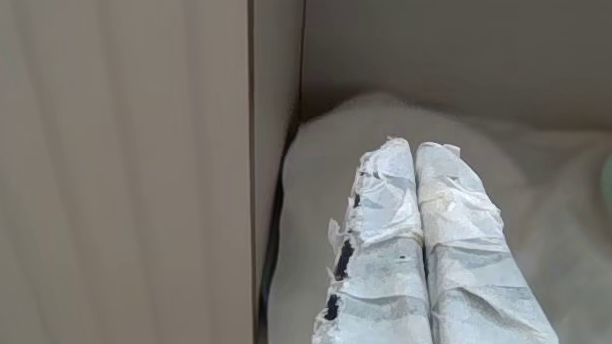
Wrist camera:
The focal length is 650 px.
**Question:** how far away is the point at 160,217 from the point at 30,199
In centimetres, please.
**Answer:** 8.4 centimeters

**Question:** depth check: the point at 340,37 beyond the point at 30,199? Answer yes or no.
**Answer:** yes

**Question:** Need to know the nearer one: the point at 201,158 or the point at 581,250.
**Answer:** the point at 201,158

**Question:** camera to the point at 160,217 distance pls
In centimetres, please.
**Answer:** 43.8 centimeters

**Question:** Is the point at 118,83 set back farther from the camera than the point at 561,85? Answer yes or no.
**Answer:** no

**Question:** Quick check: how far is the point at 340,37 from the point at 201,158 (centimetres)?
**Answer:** 39.9 centimeters

